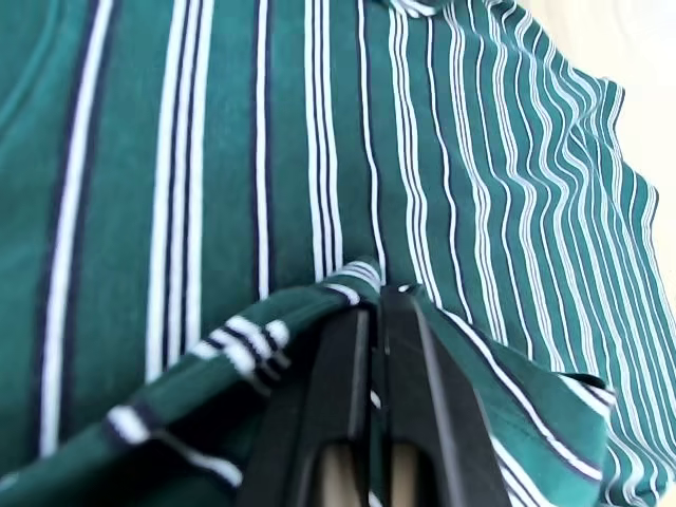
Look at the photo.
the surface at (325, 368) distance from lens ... 0.07 metres
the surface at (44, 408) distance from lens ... 0.08 metres
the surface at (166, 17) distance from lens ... 0.11 metres
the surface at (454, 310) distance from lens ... 0.14 metres
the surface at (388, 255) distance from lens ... 0.13 metres
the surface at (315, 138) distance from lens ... 0.13 metres
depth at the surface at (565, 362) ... 0.19 metres
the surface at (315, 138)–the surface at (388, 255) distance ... 0.05 metres
